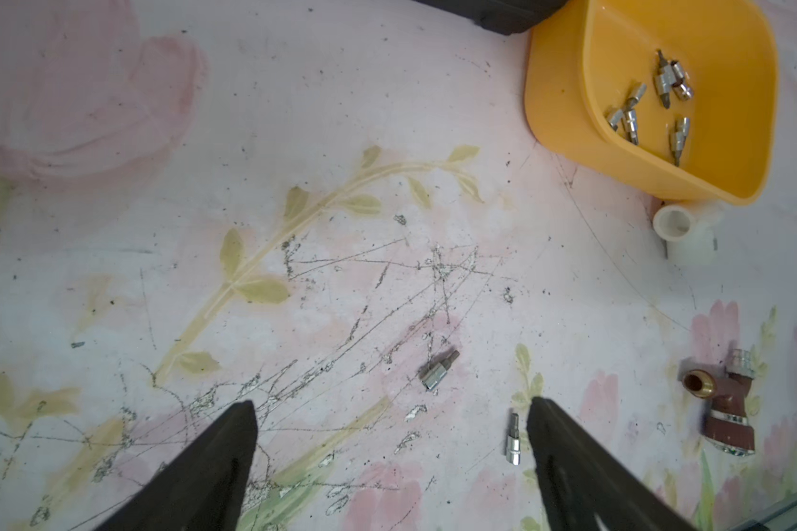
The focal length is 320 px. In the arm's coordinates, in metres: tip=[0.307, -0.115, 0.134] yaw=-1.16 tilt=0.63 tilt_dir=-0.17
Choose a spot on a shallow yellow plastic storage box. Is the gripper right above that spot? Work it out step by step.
Shallow yellow plastic storage box: at (646, 6)
Spot straight below the gripper: (323, 332)
Error right in the picture ≈ 0.278 m
Error up in the picture ≈ 0.253 m
Picture right, in the arm's axes = (cos(yaw), sin(yaw)) = (cos(-1.16), sin(-1.16)) = (0.399, -0.917)
Picture up, in the arm's axes = (-sin(yaw), cos(yaw)) = (0.917, 0.399)
Move = error right · picture right + error up · picture up = 0.278 · (0.399, -0.917) + 0.253 · (0.917, 0.399) = (0.343, -0.154) m
New position = tip + move = (0.307, -0.115) + (0.343, -0.154) = (0.650, -0.269) m
Distance to move = √(0.343² + (-0.154)²) = 0.376 m
Lined up (within 0.02 m)? 0.376 ≥ 0.02, so no
